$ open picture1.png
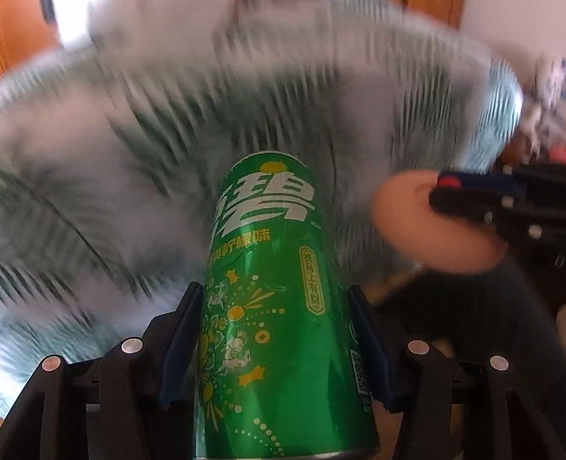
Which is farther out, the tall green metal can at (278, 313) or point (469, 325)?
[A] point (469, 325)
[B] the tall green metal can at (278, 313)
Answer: A
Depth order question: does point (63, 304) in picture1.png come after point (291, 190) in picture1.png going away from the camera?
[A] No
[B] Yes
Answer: B
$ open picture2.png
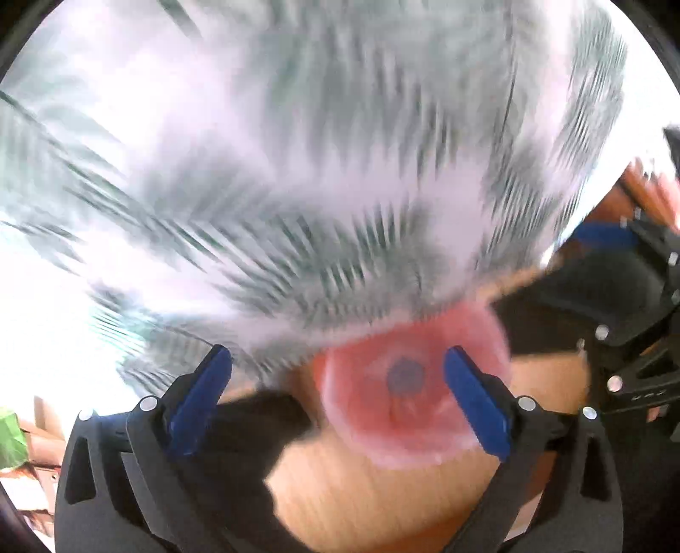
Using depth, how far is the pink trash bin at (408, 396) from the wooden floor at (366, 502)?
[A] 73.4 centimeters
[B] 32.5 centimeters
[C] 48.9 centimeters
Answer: B
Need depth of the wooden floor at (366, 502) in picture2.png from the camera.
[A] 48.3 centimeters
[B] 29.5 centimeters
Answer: A
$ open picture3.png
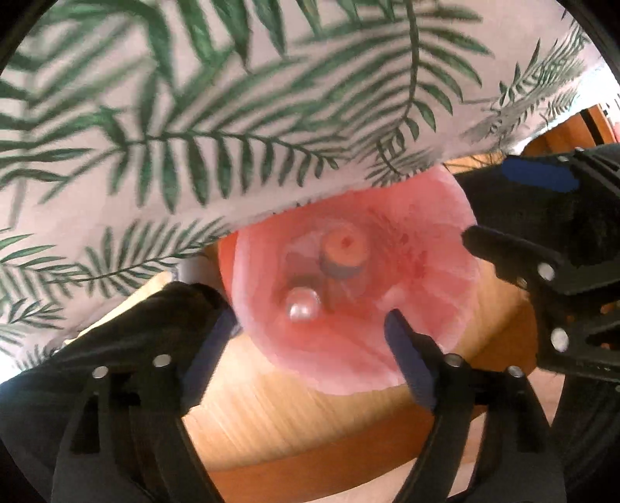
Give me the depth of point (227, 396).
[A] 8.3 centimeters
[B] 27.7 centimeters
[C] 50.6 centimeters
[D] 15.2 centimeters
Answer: C
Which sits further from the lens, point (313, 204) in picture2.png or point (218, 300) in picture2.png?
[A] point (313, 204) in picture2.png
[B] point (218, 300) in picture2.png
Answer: B
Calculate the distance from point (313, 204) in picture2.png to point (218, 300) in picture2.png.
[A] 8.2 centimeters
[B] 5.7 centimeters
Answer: A
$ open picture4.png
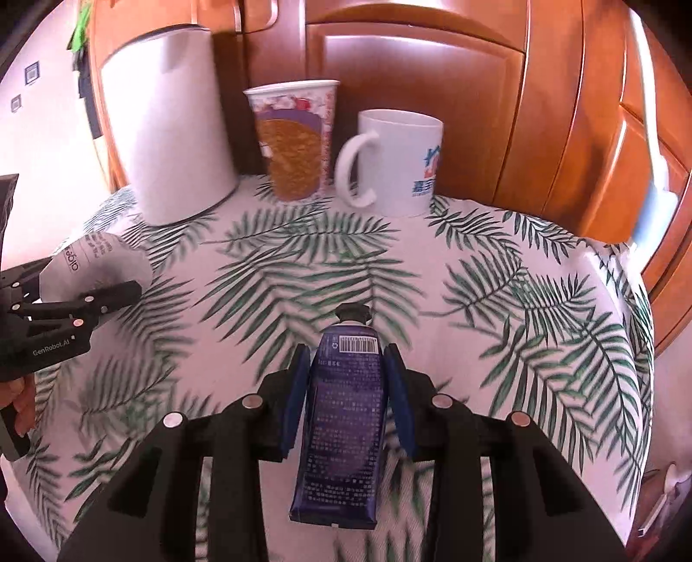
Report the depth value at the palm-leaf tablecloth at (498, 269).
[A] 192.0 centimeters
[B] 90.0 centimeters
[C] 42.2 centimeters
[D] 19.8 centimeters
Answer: D
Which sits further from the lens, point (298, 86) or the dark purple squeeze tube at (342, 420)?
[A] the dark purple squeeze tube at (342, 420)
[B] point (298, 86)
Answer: B
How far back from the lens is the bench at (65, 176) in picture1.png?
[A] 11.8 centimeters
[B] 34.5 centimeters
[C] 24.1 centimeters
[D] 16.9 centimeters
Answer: A
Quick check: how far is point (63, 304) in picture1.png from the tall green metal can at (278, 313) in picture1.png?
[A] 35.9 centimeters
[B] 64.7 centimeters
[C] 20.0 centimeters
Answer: C
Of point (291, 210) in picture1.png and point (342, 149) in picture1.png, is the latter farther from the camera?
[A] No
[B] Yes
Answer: B
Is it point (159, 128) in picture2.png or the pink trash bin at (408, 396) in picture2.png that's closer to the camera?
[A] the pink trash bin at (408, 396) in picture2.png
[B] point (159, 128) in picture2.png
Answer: B
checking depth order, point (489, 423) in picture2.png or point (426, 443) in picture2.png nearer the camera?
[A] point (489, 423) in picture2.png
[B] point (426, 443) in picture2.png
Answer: A
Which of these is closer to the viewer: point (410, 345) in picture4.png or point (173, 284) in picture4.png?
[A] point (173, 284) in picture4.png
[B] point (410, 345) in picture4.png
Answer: B
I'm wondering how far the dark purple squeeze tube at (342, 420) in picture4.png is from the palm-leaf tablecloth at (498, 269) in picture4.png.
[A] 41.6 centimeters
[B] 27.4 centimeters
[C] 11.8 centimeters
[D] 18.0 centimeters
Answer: D
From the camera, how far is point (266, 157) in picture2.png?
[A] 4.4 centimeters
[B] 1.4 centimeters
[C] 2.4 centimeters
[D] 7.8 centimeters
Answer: D
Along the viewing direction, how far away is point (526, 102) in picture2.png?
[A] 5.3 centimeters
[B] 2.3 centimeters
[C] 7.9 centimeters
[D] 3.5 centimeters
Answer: C
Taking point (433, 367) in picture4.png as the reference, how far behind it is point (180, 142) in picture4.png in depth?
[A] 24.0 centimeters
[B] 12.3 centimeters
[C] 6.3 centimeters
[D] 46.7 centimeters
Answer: C
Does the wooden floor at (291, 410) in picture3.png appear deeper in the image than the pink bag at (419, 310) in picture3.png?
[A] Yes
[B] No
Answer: A
